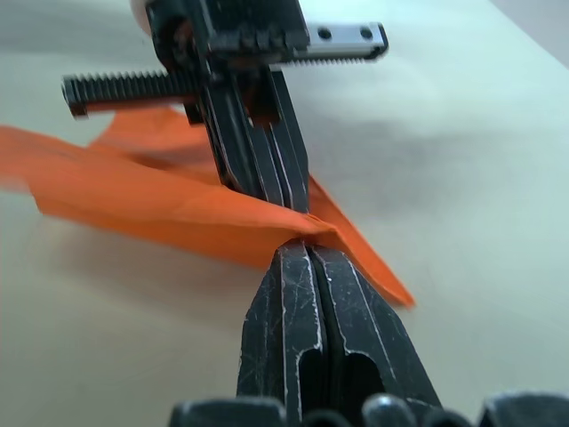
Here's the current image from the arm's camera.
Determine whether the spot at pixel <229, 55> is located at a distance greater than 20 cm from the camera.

no

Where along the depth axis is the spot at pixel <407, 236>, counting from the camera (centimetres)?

16.8

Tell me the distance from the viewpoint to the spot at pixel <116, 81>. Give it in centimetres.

12.6

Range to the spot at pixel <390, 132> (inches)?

8.6

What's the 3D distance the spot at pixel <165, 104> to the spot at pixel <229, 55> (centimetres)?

3.3

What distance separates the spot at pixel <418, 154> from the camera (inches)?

8.2

